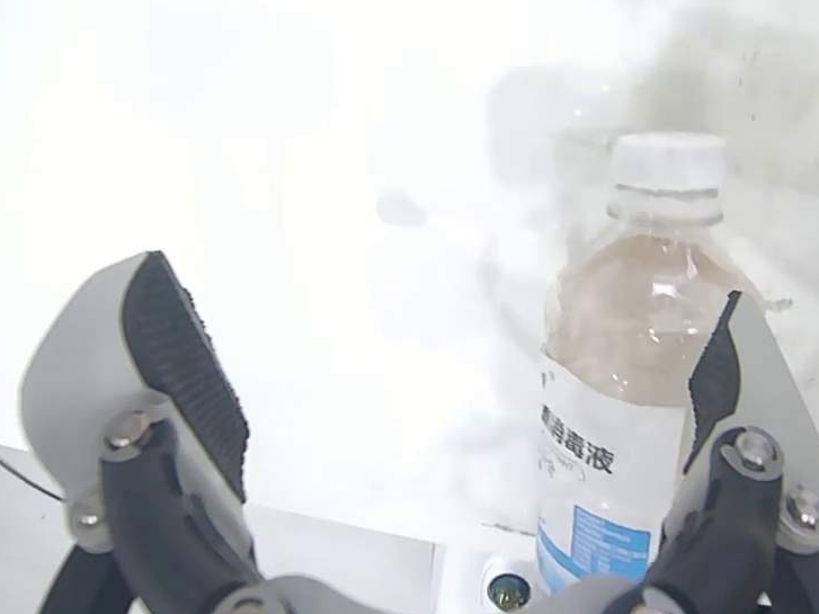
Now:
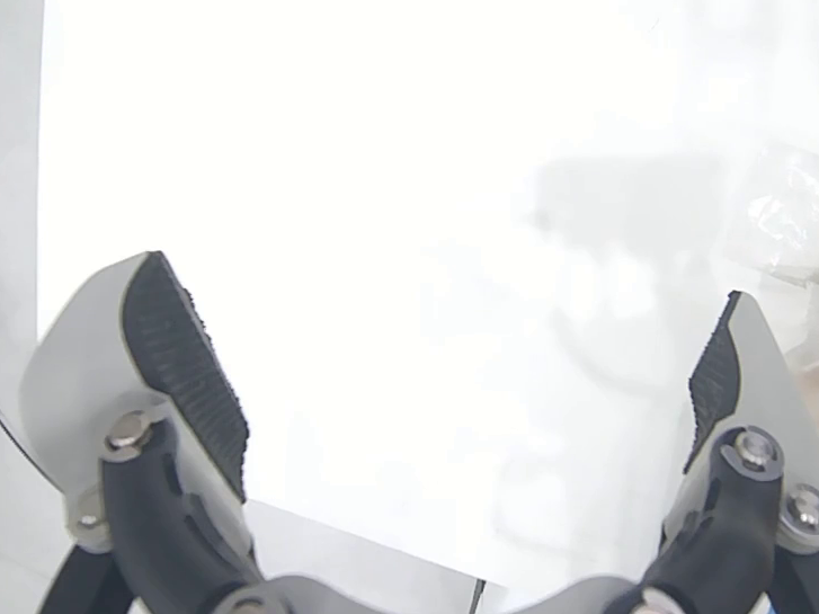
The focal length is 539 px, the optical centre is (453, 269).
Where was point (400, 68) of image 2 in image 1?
out of view
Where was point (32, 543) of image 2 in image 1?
[12, 540]
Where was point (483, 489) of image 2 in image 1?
[314, 427]
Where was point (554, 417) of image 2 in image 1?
[368, 339]
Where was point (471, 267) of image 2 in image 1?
[240, 179]
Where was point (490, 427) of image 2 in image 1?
[304, 359]
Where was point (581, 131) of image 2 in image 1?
out of view
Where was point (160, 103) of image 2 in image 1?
out of view
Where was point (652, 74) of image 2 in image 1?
out of view
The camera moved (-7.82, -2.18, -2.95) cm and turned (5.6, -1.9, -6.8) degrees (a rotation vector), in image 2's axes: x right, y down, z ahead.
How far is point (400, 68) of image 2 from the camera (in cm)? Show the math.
In image 1: out of view, so can't triangulate
Depth ≈ 22.1 cm
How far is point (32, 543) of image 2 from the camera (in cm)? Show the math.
In image 1: (12, 540)
Lens distortion: too large to triangulate
Depth ≈ 121.4 cm
